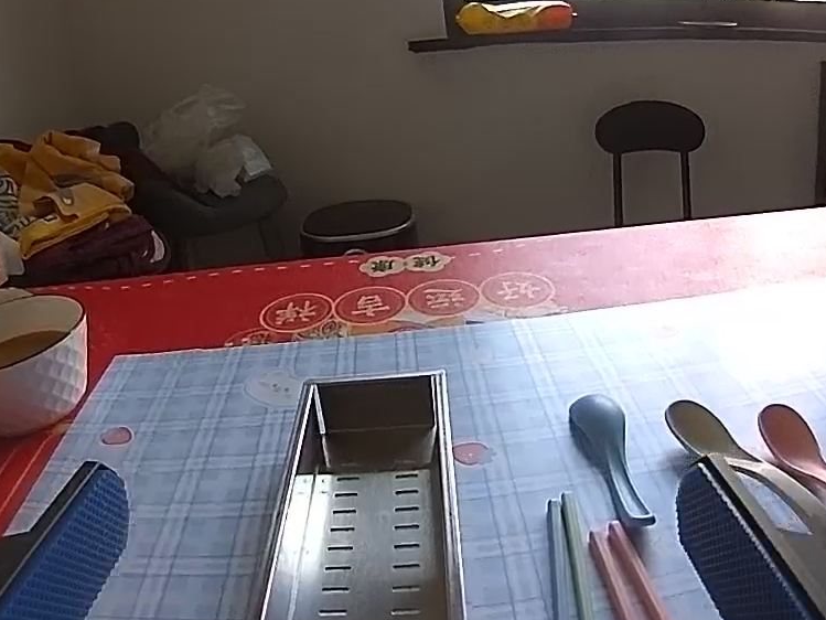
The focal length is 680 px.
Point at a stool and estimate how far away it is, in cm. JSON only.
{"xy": [343, 228], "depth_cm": 134.5}
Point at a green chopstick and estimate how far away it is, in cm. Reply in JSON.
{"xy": [569, 512], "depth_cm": 36.6}
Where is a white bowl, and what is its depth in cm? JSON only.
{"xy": [30, 393], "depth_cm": 46.7}
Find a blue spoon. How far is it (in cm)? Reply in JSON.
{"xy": [600, 423], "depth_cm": 42.5}
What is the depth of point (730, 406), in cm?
43.7
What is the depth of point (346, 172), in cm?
146.8
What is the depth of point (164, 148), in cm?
122.6
